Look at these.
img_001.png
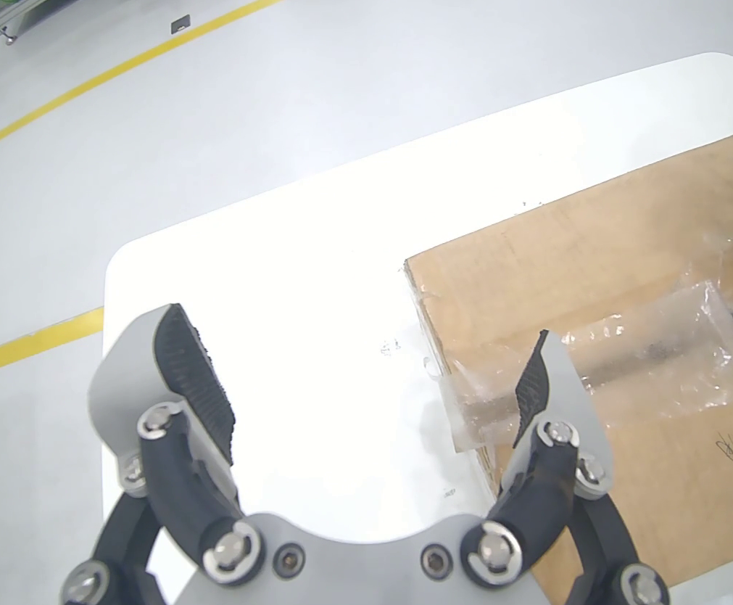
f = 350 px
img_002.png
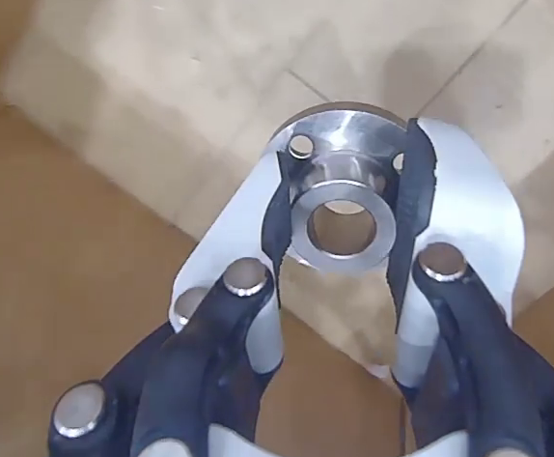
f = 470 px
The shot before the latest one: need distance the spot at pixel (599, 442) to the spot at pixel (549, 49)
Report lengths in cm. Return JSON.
{"value_cm": 167.7}
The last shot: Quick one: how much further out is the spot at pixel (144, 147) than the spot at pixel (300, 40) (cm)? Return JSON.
{"value_cm": 4.6}
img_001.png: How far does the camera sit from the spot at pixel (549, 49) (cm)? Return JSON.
{"value_cm": 128.5}
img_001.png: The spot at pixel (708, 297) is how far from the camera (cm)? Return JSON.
{"value_cm": 20.2}
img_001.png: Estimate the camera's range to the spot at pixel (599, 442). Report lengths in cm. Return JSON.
{"value_cm": 8.7}
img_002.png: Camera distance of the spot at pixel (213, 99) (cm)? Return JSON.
{"value_cm": 22.7}
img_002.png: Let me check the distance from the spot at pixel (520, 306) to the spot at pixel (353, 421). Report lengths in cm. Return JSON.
{"value_cm": 10.4}
